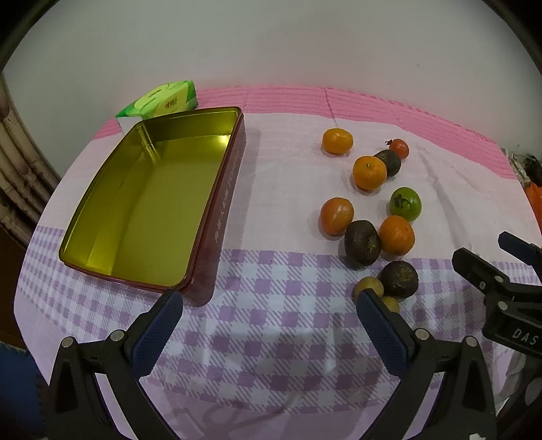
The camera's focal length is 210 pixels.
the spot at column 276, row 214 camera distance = 0.206 metres
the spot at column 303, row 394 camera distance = 0.121 metres
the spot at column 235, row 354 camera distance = 0.140 metres
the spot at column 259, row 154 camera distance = 0.256 metres
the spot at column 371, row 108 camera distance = 0.336 metres
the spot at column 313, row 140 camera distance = 0.269 metres
